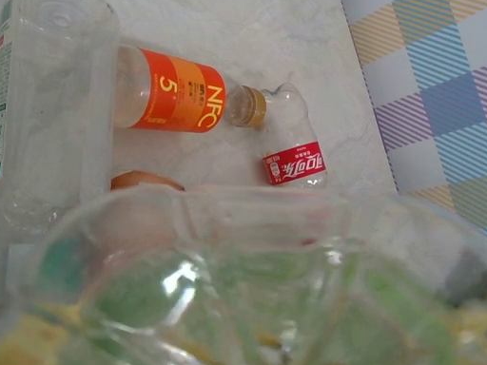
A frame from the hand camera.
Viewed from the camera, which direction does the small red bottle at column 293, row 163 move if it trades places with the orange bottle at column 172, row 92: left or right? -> left
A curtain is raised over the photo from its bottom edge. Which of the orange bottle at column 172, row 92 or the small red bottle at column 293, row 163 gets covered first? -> the small red bottle
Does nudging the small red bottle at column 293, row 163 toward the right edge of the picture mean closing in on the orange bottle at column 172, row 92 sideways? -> no
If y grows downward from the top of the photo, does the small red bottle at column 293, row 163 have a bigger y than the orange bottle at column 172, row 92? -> yes
